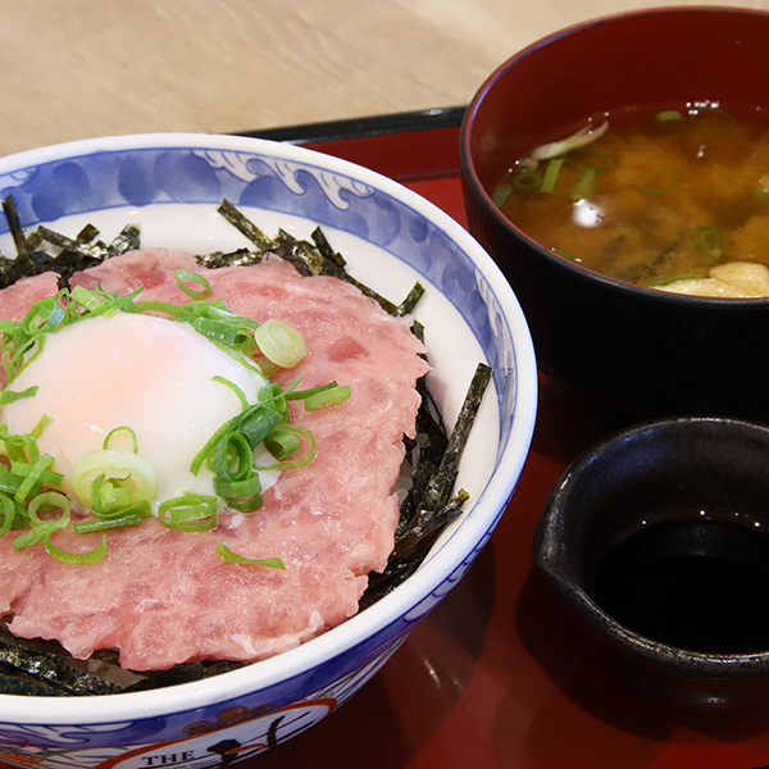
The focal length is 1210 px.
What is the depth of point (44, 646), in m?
0.198
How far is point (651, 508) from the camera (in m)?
0.246
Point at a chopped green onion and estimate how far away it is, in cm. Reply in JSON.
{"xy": [114, 469], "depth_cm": 19.9}
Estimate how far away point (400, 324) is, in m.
0.234
